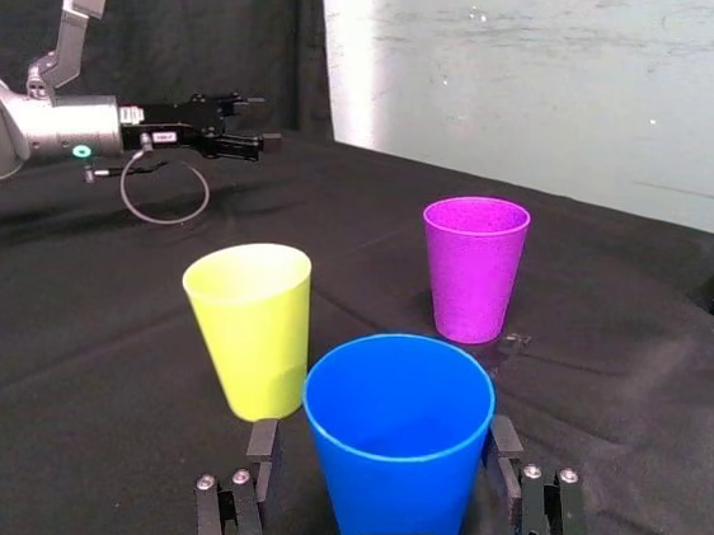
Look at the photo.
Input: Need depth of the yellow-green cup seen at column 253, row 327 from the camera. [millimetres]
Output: 227 millimeters
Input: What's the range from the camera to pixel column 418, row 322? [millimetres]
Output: 349 millimeters
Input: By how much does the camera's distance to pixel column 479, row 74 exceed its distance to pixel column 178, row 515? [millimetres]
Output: 699 millimeters
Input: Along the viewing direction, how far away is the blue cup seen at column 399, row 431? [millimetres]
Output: 214 millimeters
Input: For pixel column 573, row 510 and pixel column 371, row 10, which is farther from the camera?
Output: pixel column 371, row 10
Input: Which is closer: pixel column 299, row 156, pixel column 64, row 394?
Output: pixel column 64, row 394
